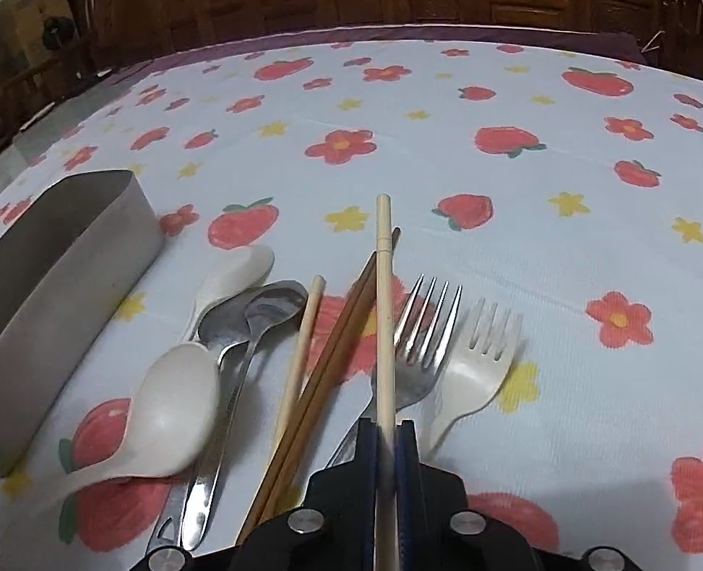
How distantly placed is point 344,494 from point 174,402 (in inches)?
4.86

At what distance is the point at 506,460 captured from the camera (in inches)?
5.91

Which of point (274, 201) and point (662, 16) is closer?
point (274, 201)

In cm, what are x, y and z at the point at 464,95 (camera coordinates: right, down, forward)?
(10.2, -17.9, 38.0)

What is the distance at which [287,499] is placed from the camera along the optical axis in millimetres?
153

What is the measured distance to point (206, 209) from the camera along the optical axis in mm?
312

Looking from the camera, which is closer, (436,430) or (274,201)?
(436,430)

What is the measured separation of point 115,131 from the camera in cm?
52.8

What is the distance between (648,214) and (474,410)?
0.178 m

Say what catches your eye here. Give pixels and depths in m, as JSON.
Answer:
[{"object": "fruit-and-flower tablecloth", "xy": [641, 212], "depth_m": 0.231}]

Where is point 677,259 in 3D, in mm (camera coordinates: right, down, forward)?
(181, -19, 201)

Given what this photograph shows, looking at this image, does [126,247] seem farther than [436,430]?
Yes

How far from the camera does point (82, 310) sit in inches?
8.99

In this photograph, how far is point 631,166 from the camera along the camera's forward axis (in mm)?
267

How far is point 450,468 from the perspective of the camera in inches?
6.02

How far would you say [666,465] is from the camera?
13.1cm

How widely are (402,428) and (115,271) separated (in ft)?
0.707

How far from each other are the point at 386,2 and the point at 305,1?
0.864 ft
